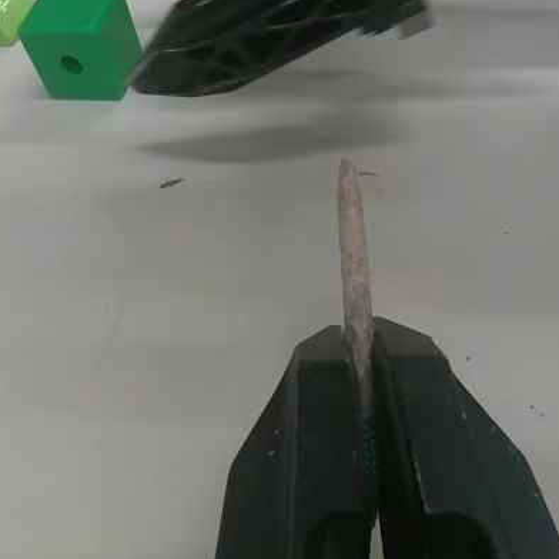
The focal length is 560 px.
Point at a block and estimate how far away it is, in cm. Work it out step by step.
Location: (80, 37)
Edge pixels: (22, 41), (139, 41)
Size in pixels = 139 - 22 = 117 px
Physical size: about 3.9 cm
Distance = focal length * physical size / size in pixels = 560 * 3.9 / 117 = 18.7 cm
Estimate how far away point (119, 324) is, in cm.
15.2
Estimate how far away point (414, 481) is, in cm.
6.1
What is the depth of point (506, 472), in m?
0.065
